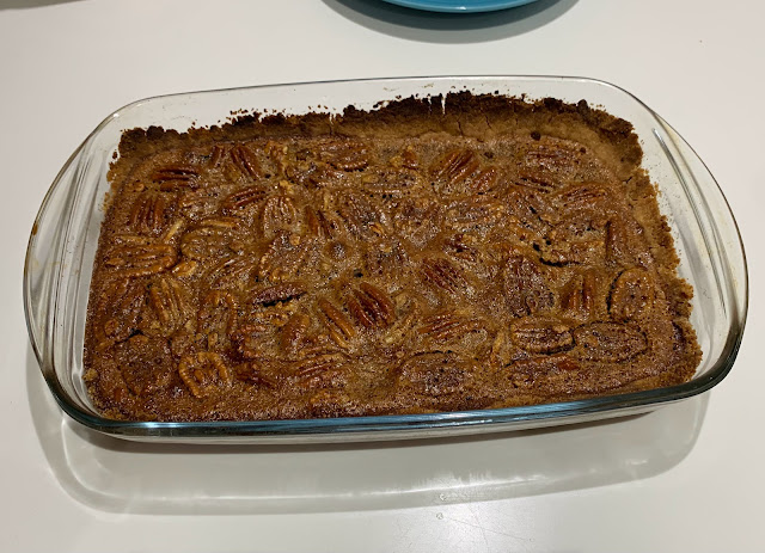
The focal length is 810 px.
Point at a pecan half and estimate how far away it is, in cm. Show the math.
Location: (542, 336)
Edges: (510, 332), (573, 339)
Size in the image = √((573 - 510)² + (339 - 332)²) = 63 px
True size ≈ 3.1 cm
Depth = focal length · true size / size in the image = 810 · 3.1 / 63 = 39.9 cm
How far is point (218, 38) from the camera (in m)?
0.569
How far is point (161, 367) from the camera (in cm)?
40.1
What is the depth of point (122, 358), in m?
0.406
